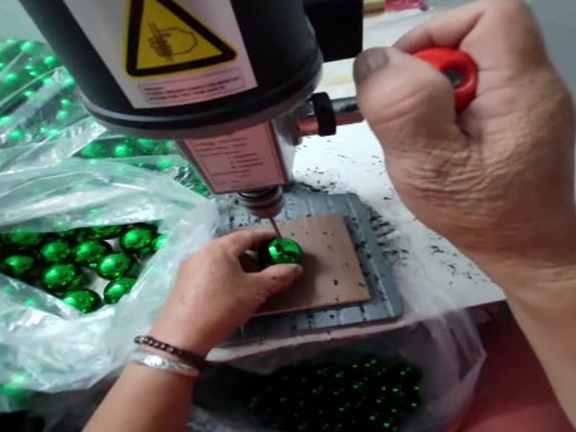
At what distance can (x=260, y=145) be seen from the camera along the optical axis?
0.572 ft

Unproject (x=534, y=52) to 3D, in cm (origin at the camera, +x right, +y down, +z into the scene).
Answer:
(7.0, -6.1, 10.5)

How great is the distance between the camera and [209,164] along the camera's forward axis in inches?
7.21

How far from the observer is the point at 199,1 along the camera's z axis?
97 mm

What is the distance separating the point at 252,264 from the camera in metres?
0.338

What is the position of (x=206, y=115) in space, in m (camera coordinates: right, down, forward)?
(-0.026, -0.042, 0.120)

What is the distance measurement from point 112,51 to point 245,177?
104 millimetres

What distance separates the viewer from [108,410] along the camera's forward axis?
9.24 inches

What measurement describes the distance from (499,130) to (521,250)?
0.177 feet

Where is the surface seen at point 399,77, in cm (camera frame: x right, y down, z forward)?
(3.1, -5.1, 10.4)

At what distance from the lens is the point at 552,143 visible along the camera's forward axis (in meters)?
0.111

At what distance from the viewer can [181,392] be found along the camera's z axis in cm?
24.7

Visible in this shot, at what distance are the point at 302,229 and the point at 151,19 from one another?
29.8cm

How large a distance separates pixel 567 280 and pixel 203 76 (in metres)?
0.147

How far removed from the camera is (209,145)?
169 mm

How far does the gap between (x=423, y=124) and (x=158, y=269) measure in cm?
29.2

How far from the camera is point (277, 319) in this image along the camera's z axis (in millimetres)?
332
